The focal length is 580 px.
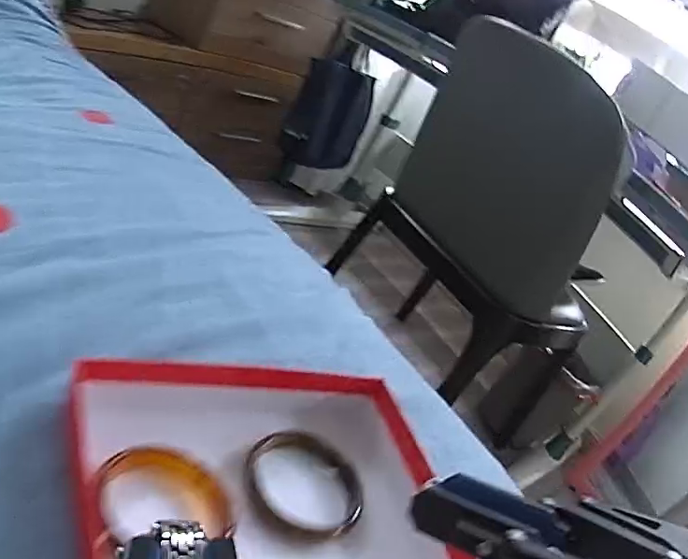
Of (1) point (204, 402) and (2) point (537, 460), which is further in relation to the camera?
(2) point (537, 460)

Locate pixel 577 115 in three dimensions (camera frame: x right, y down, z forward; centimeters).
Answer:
(39.3, -27.9, 86.8)

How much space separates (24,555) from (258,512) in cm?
13.1

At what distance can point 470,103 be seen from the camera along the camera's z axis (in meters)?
1.020

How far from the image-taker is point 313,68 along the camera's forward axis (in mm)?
1630

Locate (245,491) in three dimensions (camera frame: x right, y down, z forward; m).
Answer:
(-0.053, 0.117, 0.299)

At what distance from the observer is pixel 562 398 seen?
1.392 metres

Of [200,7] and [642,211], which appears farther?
[200,7]

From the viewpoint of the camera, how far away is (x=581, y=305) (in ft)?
5.000

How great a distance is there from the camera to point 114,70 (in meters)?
1.418

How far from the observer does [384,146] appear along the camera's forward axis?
194.5cm

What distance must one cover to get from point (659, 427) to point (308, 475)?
2068mm

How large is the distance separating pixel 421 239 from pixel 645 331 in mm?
752

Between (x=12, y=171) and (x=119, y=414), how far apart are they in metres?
0.299

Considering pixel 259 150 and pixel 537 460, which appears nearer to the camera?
pixel 537 460

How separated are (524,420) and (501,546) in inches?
51.49

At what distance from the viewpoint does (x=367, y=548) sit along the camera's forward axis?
31.0 cm

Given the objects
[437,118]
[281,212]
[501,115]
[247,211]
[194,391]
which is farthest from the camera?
[281,212]

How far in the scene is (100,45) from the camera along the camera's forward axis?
134.8 cm

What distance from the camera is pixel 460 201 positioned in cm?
106.6

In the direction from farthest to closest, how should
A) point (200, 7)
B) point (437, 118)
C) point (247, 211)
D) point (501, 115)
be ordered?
point (200, 7) → point (437, 118) → point (501, 115) → point (247, 211)

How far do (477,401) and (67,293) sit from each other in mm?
1367

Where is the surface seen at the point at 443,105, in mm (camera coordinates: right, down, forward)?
(203, -335, 1062)
